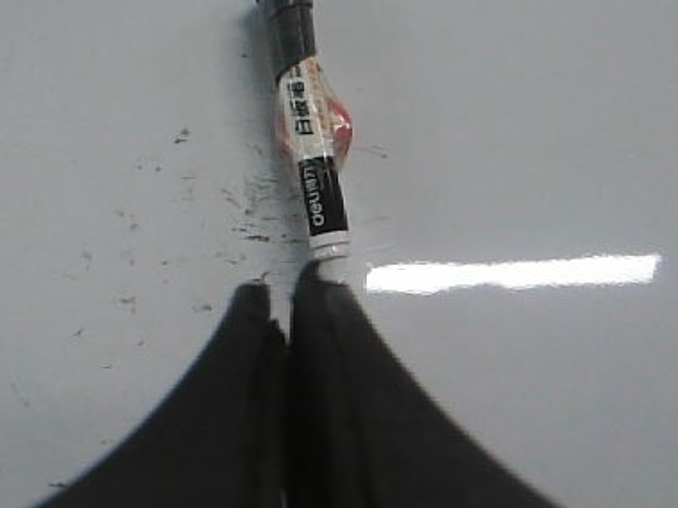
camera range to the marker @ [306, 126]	31.6 centimeters.
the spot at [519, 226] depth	34.5 centimeters.
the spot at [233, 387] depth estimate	9.5 centimeters.
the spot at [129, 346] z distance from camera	33.4 centimeters.
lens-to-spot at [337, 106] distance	33.0 centimeters.
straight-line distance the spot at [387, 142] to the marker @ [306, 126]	4.3 centimeters.
